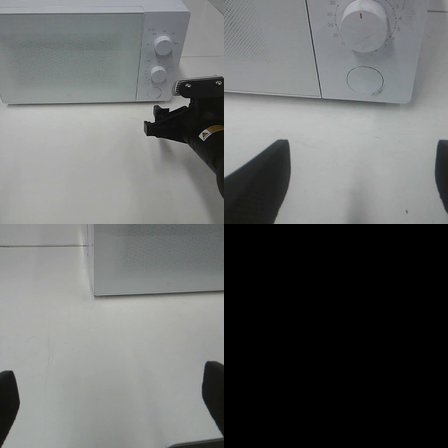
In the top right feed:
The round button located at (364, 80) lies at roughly 0.25 m from the camera.
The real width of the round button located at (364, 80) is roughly 0.04 m.
